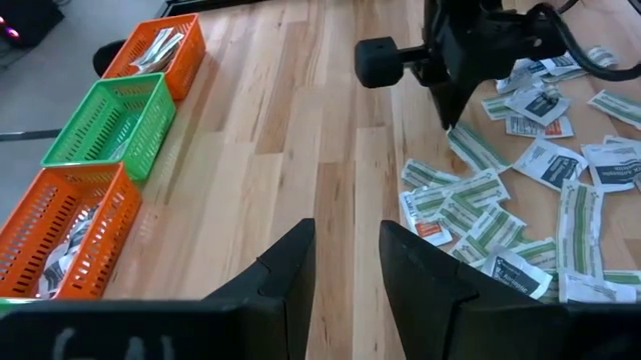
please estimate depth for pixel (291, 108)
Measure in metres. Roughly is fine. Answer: ~0.43 metres
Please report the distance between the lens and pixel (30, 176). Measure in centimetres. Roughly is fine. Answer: ~178 centimetres
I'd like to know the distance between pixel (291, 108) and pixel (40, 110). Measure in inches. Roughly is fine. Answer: ~99 inches
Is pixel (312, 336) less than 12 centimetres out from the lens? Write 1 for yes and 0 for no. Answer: 0
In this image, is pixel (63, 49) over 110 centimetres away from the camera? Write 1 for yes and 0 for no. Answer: 1
